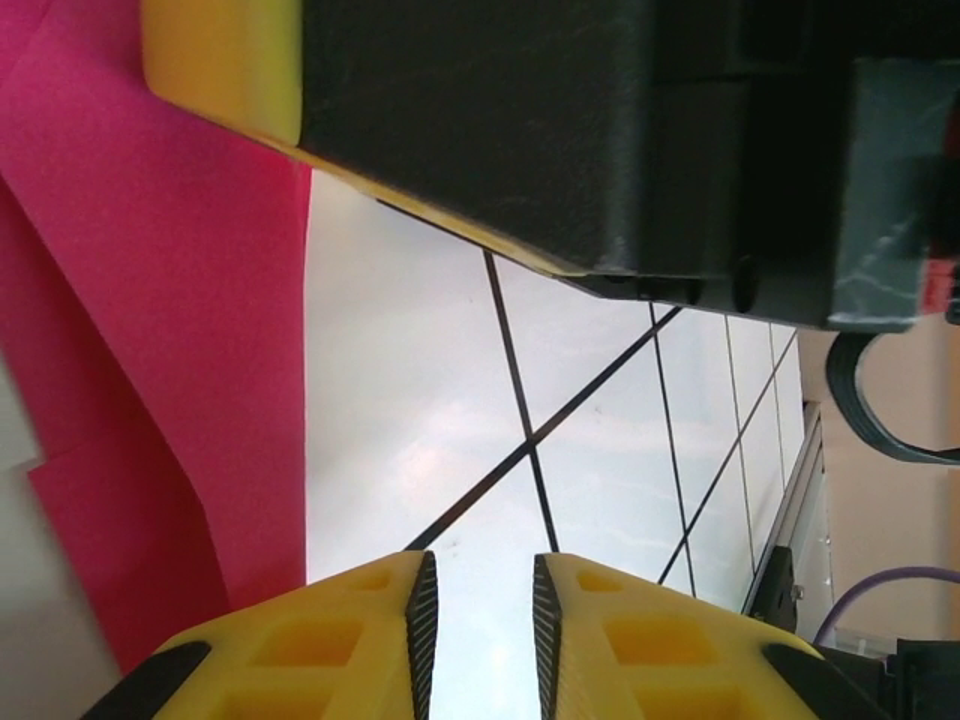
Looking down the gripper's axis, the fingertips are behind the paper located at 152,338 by 0.01 meters.
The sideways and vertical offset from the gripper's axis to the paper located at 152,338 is 0.05 meters left and 0.04 meters up.
